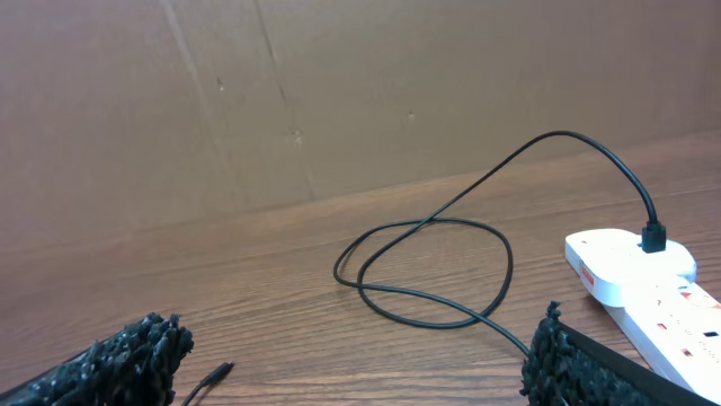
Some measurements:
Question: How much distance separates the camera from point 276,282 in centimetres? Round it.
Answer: 46 centimetres.

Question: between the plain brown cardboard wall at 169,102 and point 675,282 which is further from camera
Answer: The plain brown cardboard wall at 169,102.

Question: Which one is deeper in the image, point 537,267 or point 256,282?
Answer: Point 256,282.

